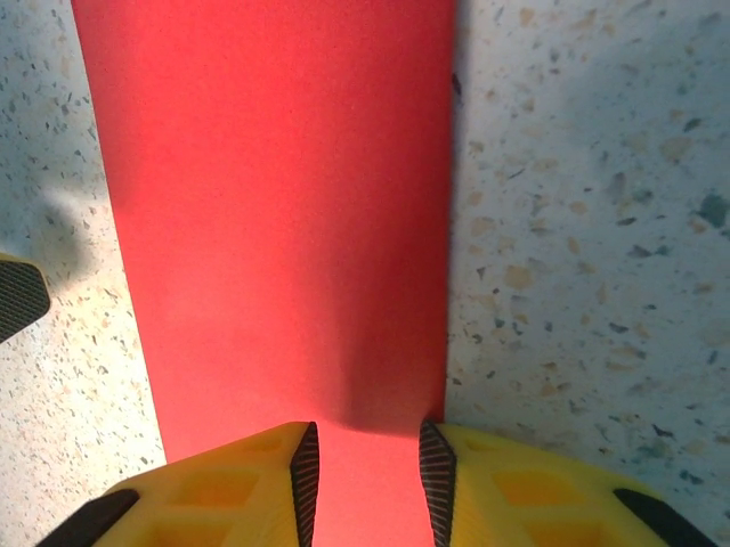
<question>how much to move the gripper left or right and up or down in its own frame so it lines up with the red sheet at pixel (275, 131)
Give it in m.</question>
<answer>left by 0.020 meters; up by 0.059 meters</answer>
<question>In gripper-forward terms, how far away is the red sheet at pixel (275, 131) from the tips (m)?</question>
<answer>approx. 0.024 meters</answer>
